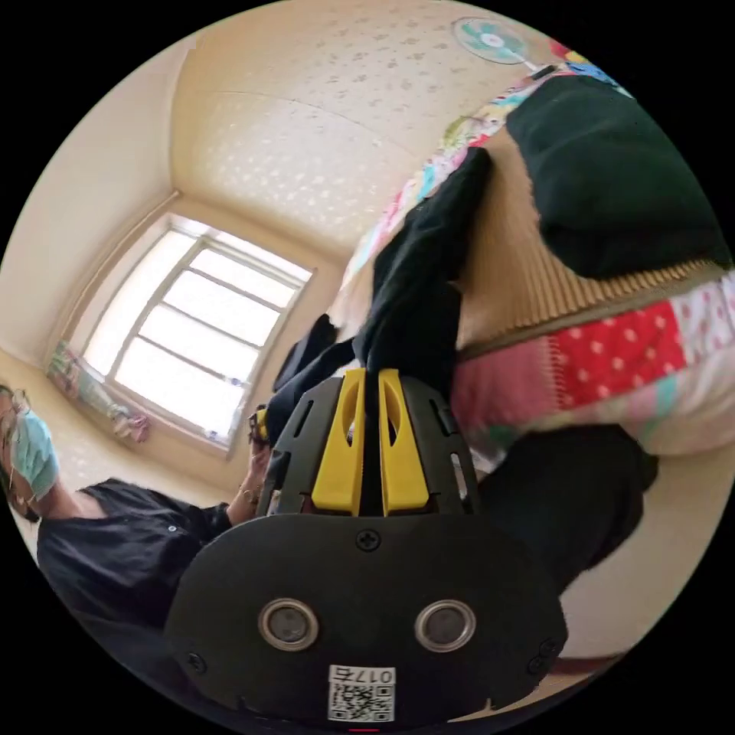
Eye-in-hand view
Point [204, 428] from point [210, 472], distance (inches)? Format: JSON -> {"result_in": 14.5}
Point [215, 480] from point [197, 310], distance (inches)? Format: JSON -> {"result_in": 59.6}
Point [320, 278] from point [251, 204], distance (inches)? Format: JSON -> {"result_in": 43.4}
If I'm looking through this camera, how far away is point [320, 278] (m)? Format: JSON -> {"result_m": 2.000}
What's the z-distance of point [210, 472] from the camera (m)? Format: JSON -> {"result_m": 1.362}
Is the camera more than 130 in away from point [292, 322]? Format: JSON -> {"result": false}
